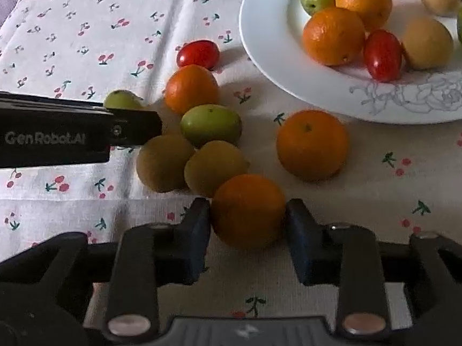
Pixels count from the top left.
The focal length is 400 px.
Input: Which direction, right or left from the camera's perspective, does the red tomato @ column 384, row 52 travel if someone pushes it directly toward the orange @ column 312, row 144?
Output: left
Input: Rotate this image 180 degrees: would the red tomato @ column 384, row 52 then appear lower than the orange @ column 312, row 144?
Output: yes
Input: To approach the red tomato @ column 384, row 52 from the side facing the orange @ column 312, row 144, do I come in from the left or right, in the camera view?
Output: left
